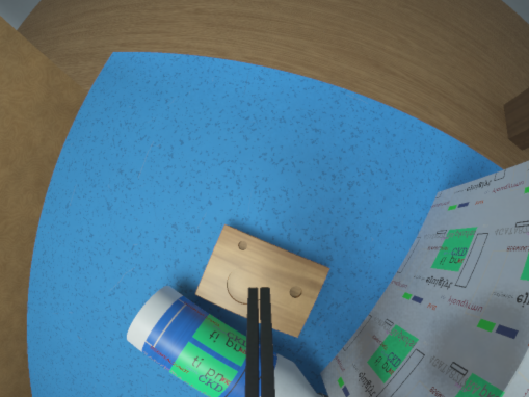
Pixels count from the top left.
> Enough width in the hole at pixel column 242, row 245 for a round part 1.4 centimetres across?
Nope.
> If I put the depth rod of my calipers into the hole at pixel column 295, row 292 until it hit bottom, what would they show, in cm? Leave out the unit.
0.6
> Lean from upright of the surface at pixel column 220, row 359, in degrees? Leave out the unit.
55
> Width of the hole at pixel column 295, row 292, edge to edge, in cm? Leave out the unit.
1.0
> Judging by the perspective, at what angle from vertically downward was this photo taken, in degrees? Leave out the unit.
10
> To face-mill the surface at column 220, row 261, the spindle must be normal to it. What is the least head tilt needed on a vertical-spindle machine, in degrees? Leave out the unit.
0
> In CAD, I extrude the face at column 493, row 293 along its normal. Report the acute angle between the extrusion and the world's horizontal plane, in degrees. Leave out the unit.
0
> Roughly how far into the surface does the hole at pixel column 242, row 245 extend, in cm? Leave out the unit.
0.6
